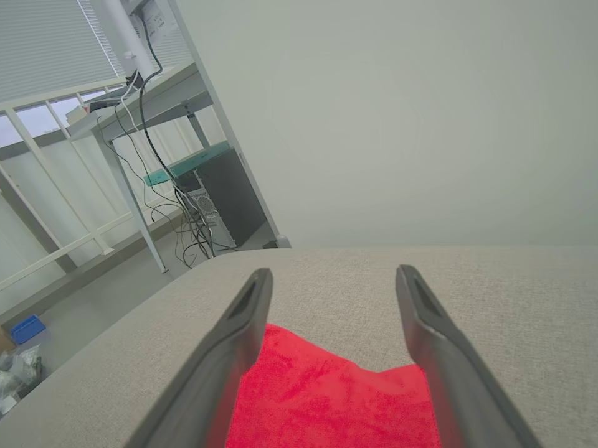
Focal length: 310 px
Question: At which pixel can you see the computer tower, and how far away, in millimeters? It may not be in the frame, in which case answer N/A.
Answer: (x=232, y=194), 1651 mm

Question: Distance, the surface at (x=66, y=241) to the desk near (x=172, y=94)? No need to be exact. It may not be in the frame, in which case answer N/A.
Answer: Somewhere around 1422 mm.

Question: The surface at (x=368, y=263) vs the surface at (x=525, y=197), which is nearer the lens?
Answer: The nearer one is the surface at (x=368, y=263).

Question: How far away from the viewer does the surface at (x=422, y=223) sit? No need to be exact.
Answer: Its depth is about 654 mm.

